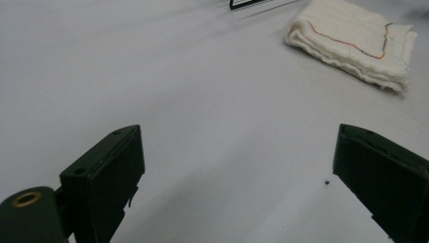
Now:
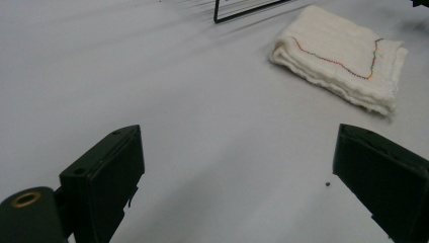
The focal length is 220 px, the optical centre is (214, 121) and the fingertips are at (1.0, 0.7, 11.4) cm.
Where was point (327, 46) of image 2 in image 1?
[340, 29]
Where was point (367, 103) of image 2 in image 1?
[381, 80]
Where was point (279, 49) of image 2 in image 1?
[295, 32]
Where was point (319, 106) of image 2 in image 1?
[334, 84]
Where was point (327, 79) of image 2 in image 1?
[341, 59]
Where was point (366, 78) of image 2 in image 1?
[379, 58]
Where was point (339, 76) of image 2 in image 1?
[353, 56]
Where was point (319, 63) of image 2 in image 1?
[333, 44]
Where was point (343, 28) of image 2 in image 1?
[354, 14]
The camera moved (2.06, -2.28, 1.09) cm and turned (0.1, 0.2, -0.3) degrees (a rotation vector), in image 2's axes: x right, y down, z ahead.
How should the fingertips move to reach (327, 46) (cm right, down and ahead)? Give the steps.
In image 1: (340, 29)
Lens distortion: small
With the camera's turn undone = (340, 29) rotated by (-0.1, -0.2, 0.3) degrees = (339, 30)
Parallax in y = 30 - 46 = -16 px
Pixels from centre = 30 - 121 = -91 px
Depth = (focal length · move down - pixels from centre · move ahead) / parallax = (220 · (-2.28) - (-91) · 1.09) / (-16) = (-501.6 - (-99.19)) / (-16) = -402.41 / (-16) = 25.2 cm
Right of the camera = (x - centre x) · depth / focal length = (327 - 214) · 25.2 / 220 = 12.9 cm
Down from the camera = (y - centre y) · depth / focal length = (46 - 121) · 25.2 / 220 = -8.6 cm
From the fingertips = (right, down, depth) - fingertips = (12.9, -8.6, 25.2) - (1.0, 0.7, 11.4) = (11.9, -9.3, 13.8) cm
Between the fingers? no
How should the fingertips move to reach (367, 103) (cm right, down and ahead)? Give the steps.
In image 1: (381, 80)
Lens distortion: small
With the camera's turn undone = (381, 80) rotated by (-0.1, -0.2, 0.3) degrees = (380, 81)
Parallax in y = 81 - 103 = -22 px
Pixels from centre = 81 - 121 = -40 px
Depth = (focal length · move down - pixels from centre · move ahead) / parallax = (220 · (-2.28) - (-40) · 1.09) / (-22) = (-501.6 - (-43.6)) / (-22) = -458 / (-22) = 20.8 cm
Right of the camera = (x - centre x) · depth / focal length = (367 - 214) · 20.8 / 220 = 14.5 cm
Down from the camera = (y - centre y) · depth / focal length = (103 - 121) · 20.8 / 220 = -1.7 cm
From the fingertips = (right, down, depth) - fingertips = (14.5, -1.7, 20.8) - (1.0, 0.7, 11.4) = (13.5, -2.4, 9.4) cm
Between the fingers? no
